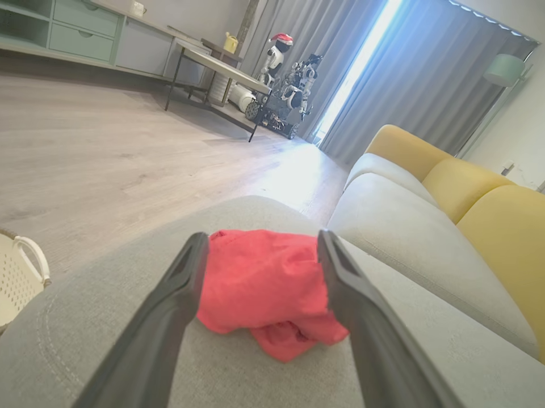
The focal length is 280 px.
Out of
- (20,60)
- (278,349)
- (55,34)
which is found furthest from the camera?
(20,60)

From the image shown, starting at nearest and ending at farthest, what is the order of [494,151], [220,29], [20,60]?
[20,60] → [494,151] → [220,29]

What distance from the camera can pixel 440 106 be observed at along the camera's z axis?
11.071ft

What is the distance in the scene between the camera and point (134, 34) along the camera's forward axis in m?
1.870

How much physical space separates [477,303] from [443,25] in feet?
12.029

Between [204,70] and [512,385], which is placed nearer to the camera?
[512,385]

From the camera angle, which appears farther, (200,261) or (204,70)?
(204,70)

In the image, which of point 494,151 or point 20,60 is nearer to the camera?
point 20,60

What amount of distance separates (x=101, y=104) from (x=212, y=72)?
1502 mm

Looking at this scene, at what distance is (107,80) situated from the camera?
2.065 metres

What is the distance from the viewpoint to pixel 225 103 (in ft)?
10.967

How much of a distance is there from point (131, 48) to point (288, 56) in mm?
2319

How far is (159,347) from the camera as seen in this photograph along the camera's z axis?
6.1cm

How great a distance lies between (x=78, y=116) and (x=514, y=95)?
12.302ft

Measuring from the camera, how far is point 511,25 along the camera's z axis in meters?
2.961

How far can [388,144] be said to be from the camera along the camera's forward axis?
2.882 m

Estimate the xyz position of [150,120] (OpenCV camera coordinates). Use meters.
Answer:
(-0.779, -0.533, 1.759)

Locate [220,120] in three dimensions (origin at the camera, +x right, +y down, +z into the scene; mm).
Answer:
(-487, -782, 2611)

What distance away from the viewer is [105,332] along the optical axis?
0.210m

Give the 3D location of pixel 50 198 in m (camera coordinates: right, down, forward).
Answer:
(-0.668, -0.019, 0.794)

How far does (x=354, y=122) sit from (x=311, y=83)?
766mm

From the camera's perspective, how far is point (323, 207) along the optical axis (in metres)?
1.844

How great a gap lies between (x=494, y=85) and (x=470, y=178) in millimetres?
2189
